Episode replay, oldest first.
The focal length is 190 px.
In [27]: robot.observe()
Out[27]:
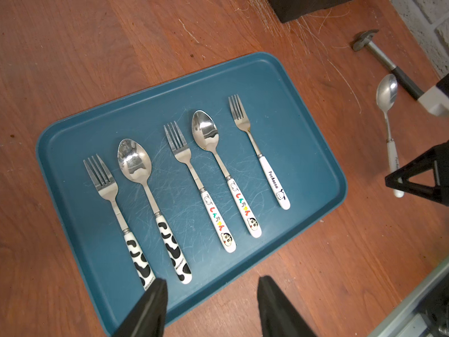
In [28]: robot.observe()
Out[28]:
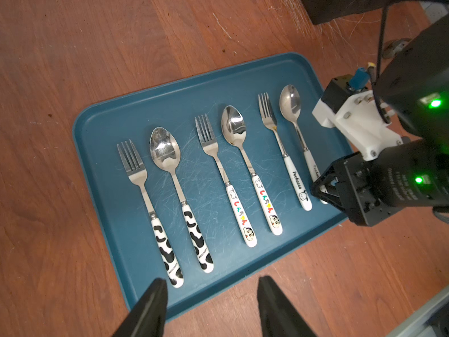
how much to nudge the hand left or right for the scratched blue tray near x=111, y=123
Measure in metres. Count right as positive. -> -0.139
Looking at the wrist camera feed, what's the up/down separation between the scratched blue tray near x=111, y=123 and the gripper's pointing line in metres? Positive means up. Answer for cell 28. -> 0.026
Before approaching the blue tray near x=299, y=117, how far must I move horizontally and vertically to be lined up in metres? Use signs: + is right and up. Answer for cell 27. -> 0.140, 0.019
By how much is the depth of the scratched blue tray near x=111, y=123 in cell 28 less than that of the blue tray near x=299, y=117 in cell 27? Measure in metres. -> 0.063
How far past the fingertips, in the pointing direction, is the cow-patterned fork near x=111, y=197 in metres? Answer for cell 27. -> 0.136
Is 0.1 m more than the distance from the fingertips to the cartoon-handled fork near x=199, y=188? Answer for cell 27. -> No
